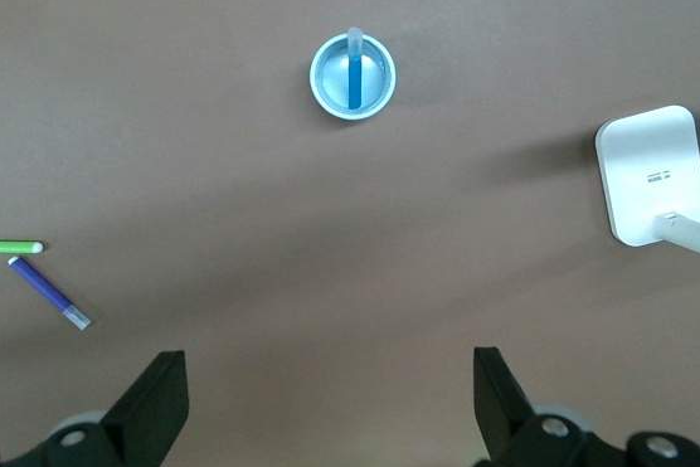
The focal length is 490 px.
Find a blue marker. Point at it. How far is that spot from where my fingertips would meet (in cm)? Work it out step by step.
Where the fingertips would meet: pixel (330, 356), depth ≈ 16.4 cm
Blue marker: pixel (25, 271), depth ≈ 64.3 cm
Ahead = object depth − fingertip depth = 64.3 − 16.4 = 47.9 cm
Right of the fingertips ≈ -43.8 cm
Down from the fingertips ≈ 6.3 cm
Distance = √(ahead² + right² + down²) = √(47.9² + (-43.8)² + 6.3²) = 65.2 cm
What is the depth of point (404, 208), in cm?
63.4
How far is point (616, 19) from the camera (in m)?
0.590
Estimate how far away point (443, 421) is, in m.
0.687
